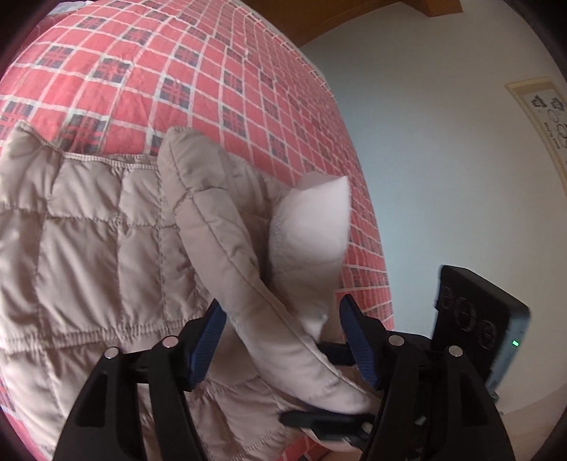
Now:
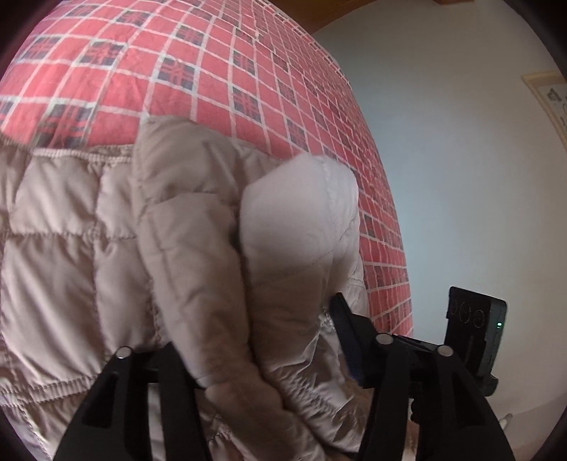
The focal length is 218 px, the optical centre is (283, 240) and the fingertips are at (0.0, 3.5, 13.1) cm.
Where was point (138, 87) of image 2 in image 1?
[143, 105]
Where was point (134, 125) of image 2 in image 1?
[141, 139]
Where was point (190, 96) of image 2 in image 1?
[186, 114]
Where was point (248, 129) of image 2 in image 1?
[234, 144]
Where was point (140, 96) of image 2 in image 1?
[145, 113]
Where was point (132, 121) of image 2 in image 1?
[139, 134]
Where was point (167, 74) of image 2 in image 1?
[167, 93]
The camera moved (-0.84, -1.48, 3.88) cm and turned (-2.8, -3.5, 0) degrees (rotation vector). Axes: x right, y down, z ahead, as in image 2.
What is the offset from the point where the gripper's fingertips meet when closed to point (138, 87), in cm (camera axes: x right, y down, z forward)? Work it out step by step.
Same point in image 1: (143, 105)
Lens distortion: too large to triangulate
Estimated depth ≈ 12.4 cm
Right of the camera ≈ -13.0 cm
Down from the camera ≈ -13.7 cm
From the fingertips = (right, down, depth) - fingertips = (-13.0, -13.7, 12.4) - (0.0, 3.5, 13.1) = (-13.0, -17.2, -0.7) cm
Is that point where the fingertips would close? no
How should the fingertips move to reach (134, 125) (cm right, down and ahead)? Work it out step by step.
Same point in image 1: (141, 139)
Lens distortion: too large to triangulate
Estimated depth ≈ 12.3 cm
Right of the camera ≈ -11.7 cm
Down from the camera ≈ -9.0 cm
From the fingertips = (right, down, depth) - fingertips = (-11.7, -9.0, 12.3) - (0.0, 3.5, 13.1) = (-11.7, -12.5, -0.8) cm
Is that point where the fingertips would close? no
